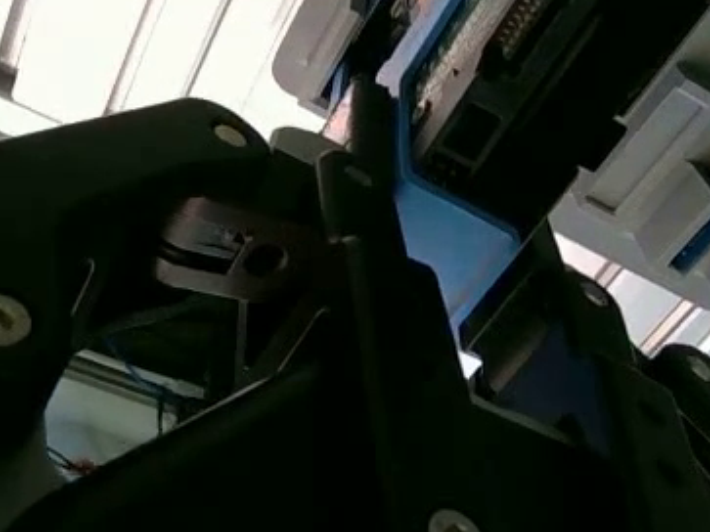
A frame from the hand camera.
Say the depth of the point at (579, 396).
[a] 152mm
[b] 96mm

b

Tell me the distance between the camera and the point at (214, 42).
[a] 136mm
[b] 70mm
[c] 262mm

c

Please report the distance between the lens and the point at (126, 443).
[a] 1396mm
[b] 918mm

a

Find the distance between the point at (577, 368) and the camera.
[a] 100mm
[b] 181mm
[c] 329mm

a

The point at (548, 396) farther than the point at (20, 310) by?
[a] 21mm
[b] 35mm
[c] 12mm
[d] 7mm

b

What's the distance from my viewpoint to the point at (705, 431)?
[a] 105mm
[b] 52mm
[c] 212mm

a

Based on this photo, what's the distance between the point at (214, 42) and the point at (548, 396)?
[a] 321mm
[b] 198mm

b

